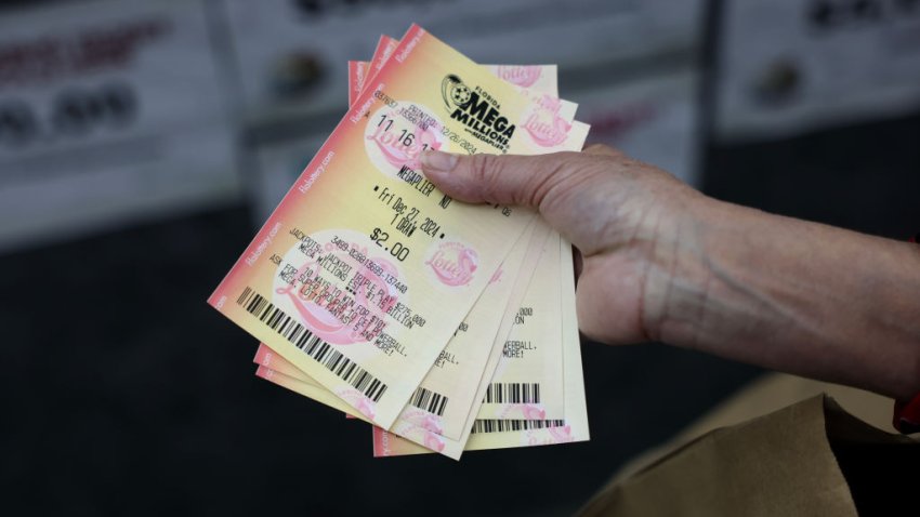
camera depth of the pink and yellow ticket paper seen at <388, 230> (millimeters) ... 500
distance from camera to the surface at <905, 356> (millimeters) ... 487
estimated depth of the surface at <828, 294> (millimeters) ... 490
